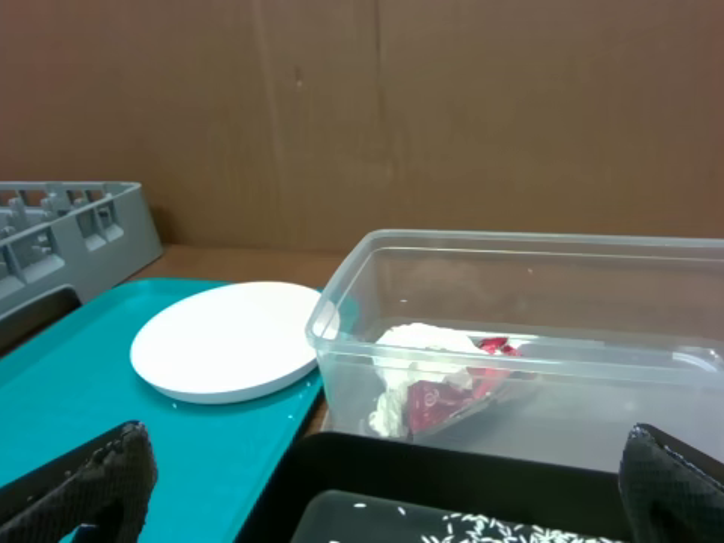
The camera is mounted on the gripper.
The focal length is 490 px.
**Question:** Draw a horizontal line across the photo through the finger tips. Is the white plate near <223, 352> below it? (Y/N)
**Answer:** N

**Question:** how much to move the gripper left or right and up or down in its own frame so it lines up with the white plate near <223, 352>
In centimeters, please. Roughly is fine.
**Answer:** 15 left, 18 down

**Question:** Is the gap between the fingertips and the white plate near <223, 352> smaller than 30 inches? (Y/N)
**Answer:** Y

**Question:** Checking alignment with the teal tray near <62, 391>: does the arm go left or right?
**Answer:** left

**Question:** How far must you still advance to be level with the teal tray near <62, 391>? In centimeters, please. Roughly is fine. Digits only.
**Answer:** 26

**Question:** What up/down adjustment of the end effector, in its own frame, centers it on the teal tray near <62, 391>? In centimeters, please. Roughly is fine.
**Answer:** 20 down

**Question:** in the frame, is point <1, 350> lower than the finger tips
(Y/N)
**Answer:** N

